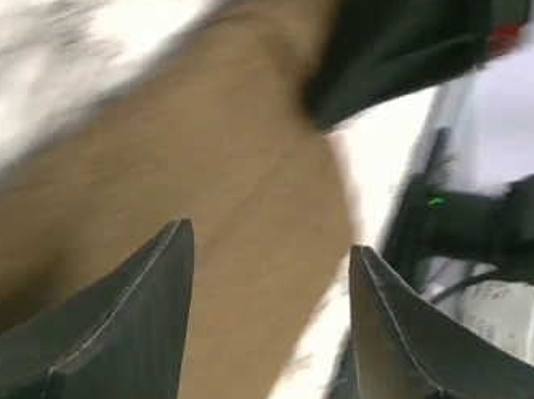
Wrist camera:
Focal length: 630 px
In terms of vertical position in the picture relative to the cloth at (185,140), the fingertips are further down.
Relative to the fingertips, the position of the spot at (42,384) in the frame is lower.
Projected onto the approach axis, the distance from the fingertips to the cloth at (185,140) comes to 5 cm.
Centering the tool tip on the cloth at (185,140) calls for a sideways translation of 3 cm to the left.
